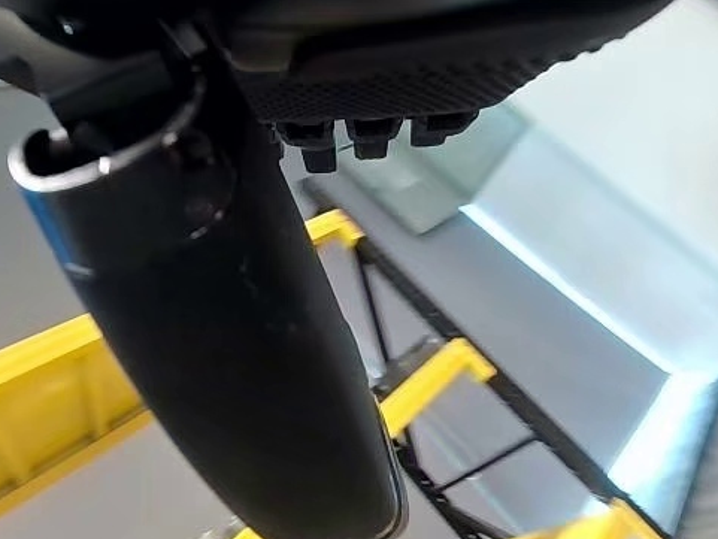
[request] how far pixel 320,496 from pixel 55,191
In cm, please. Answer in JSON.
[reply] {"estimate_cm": 6.7}
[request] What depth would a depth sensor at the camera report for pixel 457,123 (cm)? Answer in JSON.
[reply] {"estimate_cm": 9.0}
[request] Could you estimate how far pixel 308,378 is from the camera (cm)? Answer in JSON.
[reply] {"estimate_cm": 7.0}
